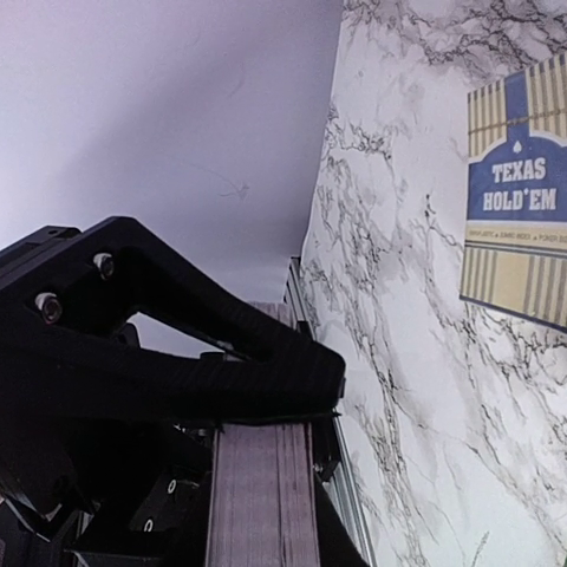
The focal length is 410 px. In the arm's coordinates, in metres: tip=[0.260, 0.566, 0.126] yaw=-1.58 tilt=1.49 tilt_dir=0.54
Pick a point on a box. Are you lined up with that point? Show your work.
Box: at (541, 203)
Going straight down, the gripper lands at: (259, 486)
Offset right in the picture ~ 0.040 m
Offset up in the picture ~ 0.073 m
Picture right, in the arm's axes = (cos(yaw), sin(yaw)) = (cos(-1.58), sin(-1.58)) = (-0.009, -1.000)
Picture up, in the arm's axes = (-sin(yaw), cos(yaw)) = (1.000, -0.009)
Move = offset right * picture right + offset up * picture up = 0.040 * (-0.009, -1.000) + 0.073 * (1.000, -0.009) = (0.073, -0.041) m
Goal = tip + move = (0.260, 0.566) + (0.073, -0.041) = (0.333, 0.525) m
Length of the move = sqrt(0.073**2 + (-0.041)**2) = 0.084 m
Lined up (within 0.02 m)? 0.084 >= 0.02, so no
